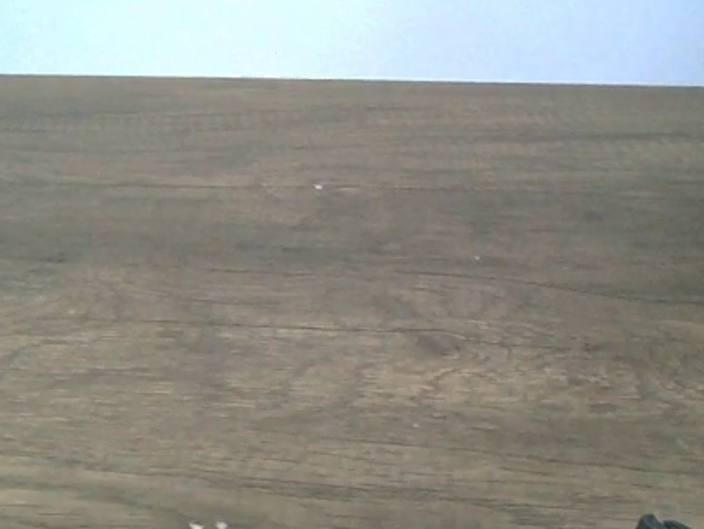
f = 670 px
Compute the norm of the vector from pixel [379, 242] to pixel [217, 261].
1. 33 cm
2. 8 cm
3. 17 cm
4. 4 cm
2
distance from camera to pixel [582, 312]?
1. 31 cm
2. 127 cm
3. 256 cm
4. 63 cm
1
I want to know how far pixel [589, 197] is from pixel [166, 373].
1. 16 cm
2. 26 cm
2
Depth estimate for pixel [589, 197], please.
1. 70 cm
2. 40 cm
2
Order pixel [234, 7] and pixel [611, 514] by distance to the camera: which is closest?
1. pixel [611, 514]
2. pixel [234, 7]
1
